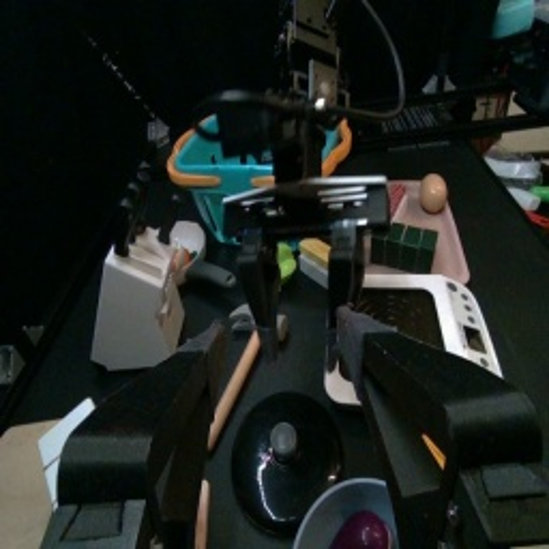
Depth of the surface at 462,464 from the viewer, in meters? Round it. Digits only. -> 0.07
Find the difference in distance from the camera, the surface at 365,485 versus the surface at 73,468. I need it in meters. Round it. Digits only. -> 0.19
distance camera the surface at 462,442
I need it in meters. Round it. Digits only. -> 0.07
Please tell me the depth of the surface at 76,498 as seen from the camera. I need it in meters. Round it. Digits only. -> 0.07
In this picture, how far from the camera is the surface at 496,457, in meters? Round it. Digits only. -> 0.07
